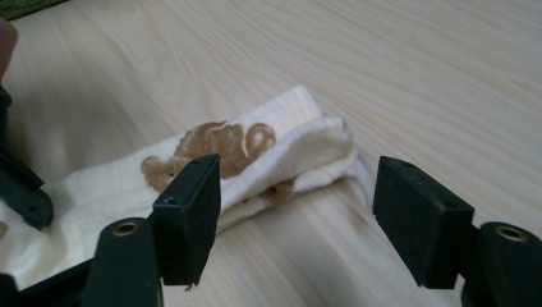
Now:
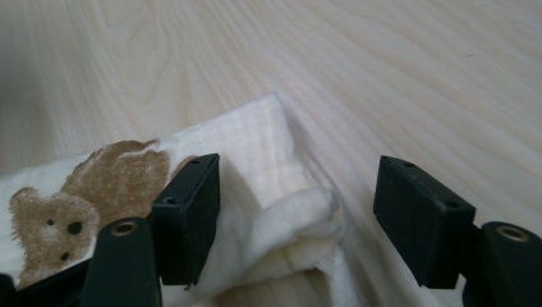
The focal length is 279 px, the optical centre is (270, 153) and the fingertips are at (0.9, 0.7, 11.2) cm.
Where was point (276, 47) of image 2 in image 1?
[263, 63]
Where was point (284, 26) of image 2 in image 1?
[266, 50]
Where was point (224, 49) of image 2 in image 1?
[227, 68]
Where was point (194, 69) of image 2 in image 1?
[209, 82]
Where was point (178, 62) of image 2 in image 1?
[196, 79]
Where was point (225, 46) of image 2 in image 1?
[227, 66]
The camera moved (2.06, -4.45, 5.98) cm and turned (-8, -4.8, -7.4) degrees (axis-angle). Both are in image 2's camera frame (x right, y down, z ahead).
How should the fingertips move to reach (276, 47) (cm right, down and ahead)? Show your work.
Same point in image 1: (263, 63)
Lens distortion: small
Corrected for the turn = (263, 63) rotated by (8, 4.8, 7.4) degrees = (302, 19)
Parallax in y = 19 − 47 = -28 px
Pixels from centre = 19 − 153 = -134 px
Depth = (focal length × move down − pixels from centre × move ahead) / parallax = (279 × (-4.45) − (-134) × 5.98) / (-28) = (-1241.55 − (-801.32)) / (-28) = -440.23 / (-28) = 15.7 cm
Right of the camera = (x − centre x) × depth / focal length = (276 − 270) × 15.7 / 279 = 0.3 cm
Down from the camera = (y − centre y) × depth / focal length = (47 − 153) × 15.7 / 279 = -6.0 cm
Offset = (right, down, depth) − fingertips = (0.3, -6.0, 15.7) − (0.9, 0.7, 11.2) = (-0.6, -6.7, 4.5) cm
Would the fingertips close on that exact spot? no
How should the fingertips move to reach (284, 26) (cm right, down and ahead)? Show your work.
Same point in image 1: (266, 50)
Lens distortion: small
Corrected for the turn = (266, 50) rotated by (8, 4.8, 7.4) degrees = (307, 4)
Parallax in x = 307 − 284 = 23 px
Pixels from centre = 307 − 270 = 37 px
Depth = (focal length × move right − pixels from centre × move ahead) / parallax = (279 × 2.06 − 37 × 5.98) / 23 = (574.74 − 221.26) / 23 = 353.48 / 23 = 15.4 cm
Right of the camera = (x − centre x) × depth / focal length = (284 − 270) × 15.4 / 279 = 0.8 cm
Down from the camera = (y − centre y) × depth / focal length = (26 − 153) × 15.4 / 279 = -7.0 cm
Offset = (right, down, depth) − fingertips = (0.8, -7.0, 15.4) − (0.9, 0.7, 11.2) = (-0.1, -7.7, 4.2) cm
Would the fingertips close on that exact spot? no
